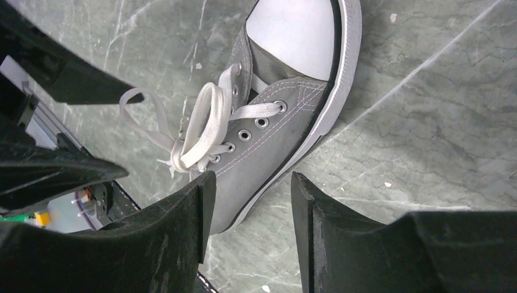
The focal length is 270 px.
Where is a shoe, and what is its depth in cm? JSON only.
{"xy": [272, 106], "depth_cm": 16.8}
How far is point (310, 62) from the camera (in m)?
0.155
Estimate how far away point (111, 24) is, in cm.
33.8
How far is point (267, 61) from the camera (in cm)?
16.7
